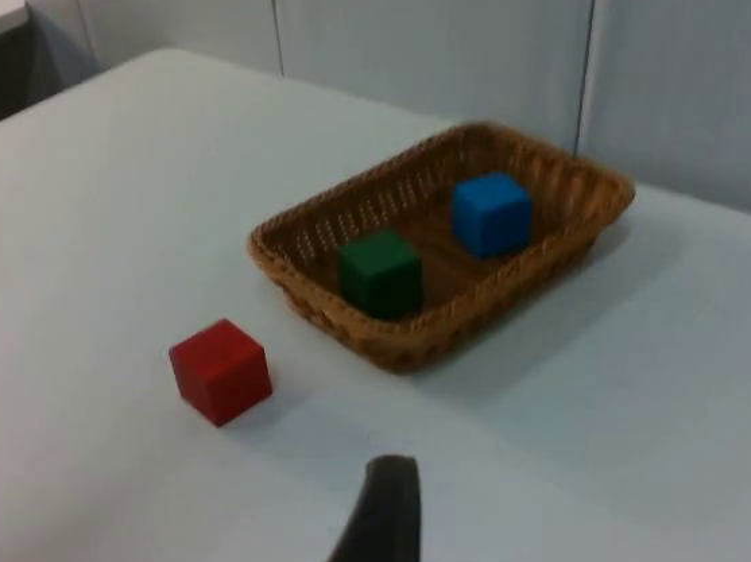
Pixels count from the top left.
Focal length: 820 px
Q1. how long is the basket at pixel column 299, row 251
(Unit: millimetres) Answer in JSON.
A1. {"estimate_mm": 286}

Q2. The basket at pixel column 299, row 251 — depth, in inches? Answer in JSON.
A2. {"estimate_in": 27.1}

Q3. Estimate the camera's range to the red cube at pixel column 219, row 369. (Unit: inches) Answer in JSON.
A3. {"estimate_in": 22.0}

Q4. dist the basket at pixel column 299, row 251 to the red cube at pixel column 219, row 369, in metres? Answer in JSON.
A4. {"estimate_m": 0.162}

